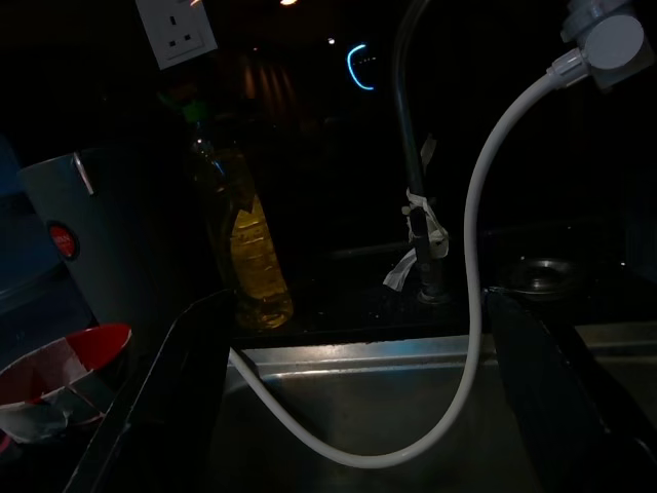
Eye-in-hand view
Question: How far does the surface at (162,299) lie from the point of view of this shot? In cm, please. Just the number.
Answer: 47.7

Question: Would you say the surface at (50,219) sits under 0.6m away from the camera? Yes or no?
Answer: yes

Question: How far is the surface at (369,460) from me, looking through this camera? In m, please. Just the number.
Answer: 0.399

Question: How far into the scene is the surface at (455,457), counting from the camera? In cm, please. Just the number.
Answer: 41.0

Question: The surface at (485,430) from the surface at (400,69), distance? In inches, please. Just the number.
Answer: 13.7

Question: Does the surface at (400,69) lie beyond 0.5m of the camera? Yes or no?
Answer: no

